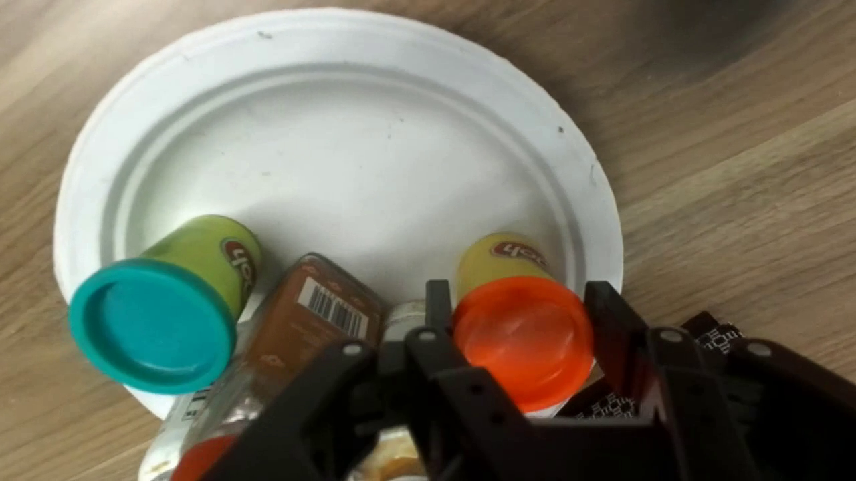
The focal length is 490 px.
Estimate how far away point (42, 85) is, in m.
0.177
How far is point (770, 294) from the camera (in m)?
0.217
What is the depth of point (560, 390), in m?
0.156
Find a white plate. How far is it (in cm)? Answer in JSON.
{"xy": [331, 124], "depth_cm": 18.0}
